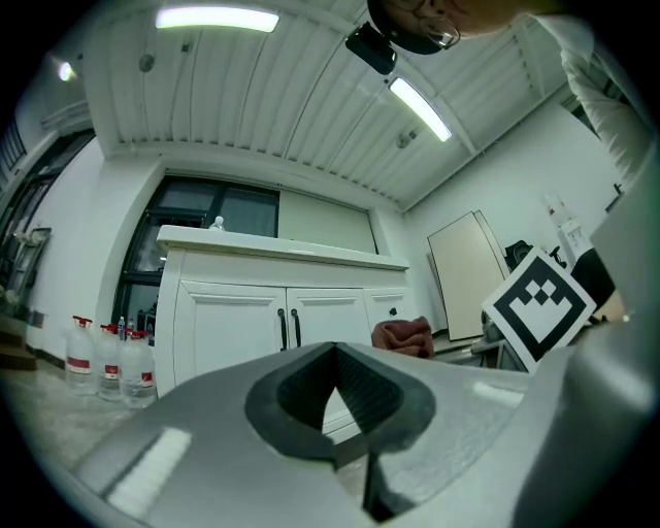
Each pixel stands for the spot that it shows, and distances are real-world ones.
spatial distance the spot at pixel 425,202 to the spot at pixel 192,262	3.6 m
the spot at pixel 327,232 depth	2.2 m
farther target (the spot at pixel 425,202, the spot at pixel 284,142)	the spot at pixel 425,202
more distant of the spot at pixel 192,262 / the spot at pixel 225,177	the spot at pixel 225,177
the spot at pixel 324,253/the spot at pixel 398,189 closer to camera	the spot at pixel 324,253
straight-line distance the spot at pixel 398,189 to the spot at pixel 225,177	3.1 m
